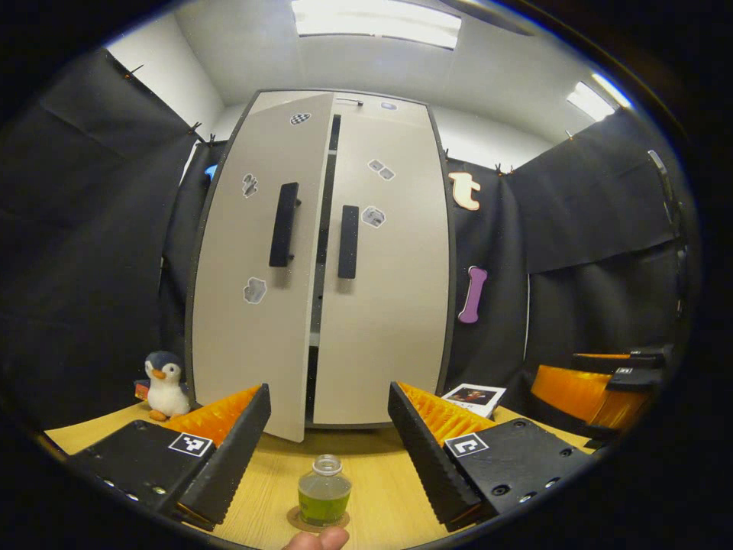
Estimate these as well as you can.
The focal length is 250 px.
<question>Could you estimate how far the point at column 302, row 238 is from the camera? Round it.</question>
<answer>About 15 inches</answer>
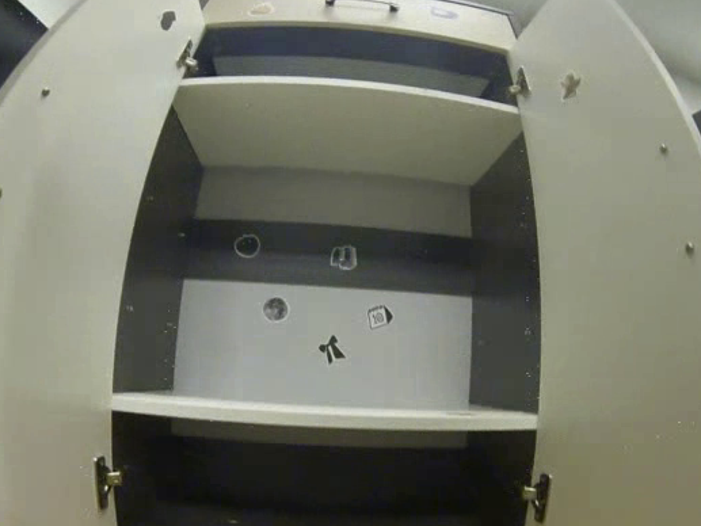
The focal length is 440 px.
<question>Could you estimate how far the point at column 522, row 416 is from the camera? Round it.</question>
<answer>About 16 inches</answer>
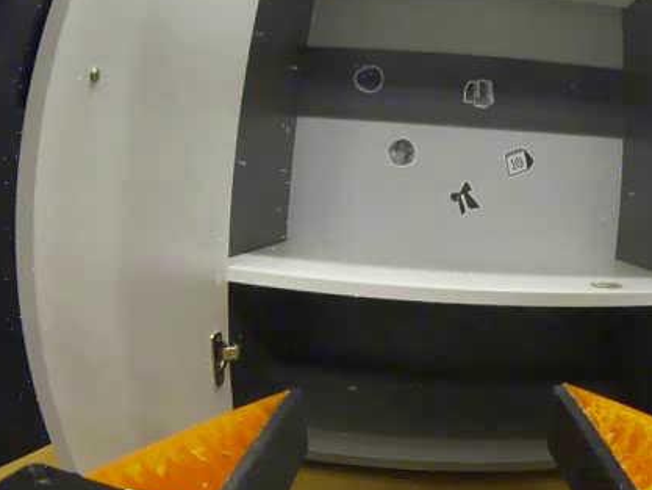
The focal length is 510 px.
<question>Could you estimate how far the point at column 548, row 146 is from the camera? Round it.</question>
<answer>About 25 inches</answer>
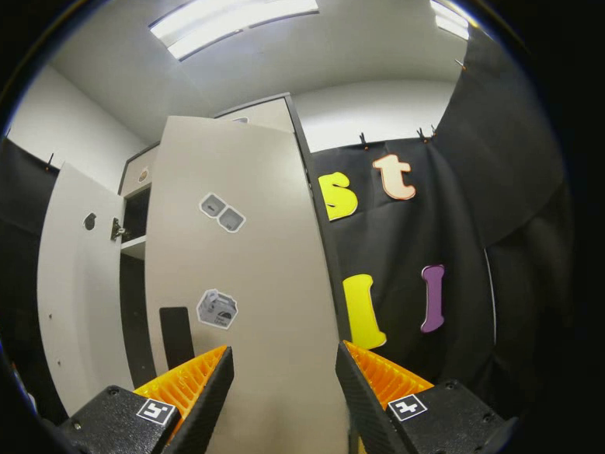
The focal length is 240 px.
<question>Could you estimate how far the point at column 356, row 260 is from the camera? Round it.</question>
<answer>About 33 inches</answer>
